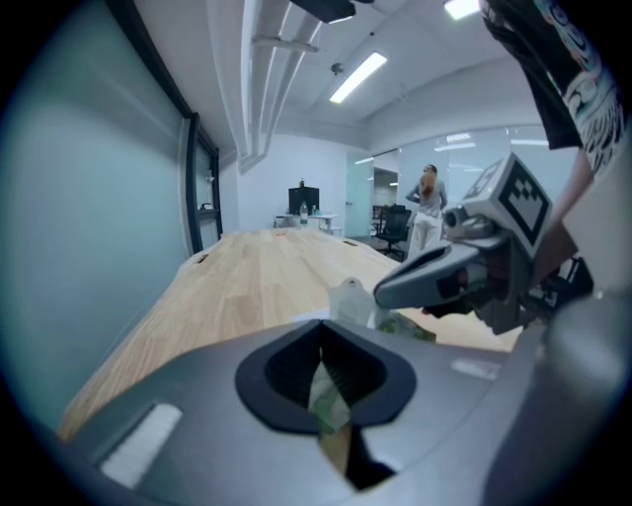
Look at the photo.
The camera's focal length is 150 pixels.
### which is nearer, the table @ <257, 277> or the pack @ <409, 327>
the pack

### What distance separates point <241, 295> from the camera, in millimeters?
about 298 mm

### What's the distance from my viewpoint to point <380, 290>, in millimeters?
about 134 mm

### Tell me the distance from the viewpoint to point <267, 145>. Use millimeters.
about 2189 mm

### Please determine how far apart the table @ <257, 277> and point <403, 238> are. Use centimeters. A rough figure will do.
about 274 cm

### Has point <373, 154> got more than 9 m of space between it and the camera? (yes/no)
no

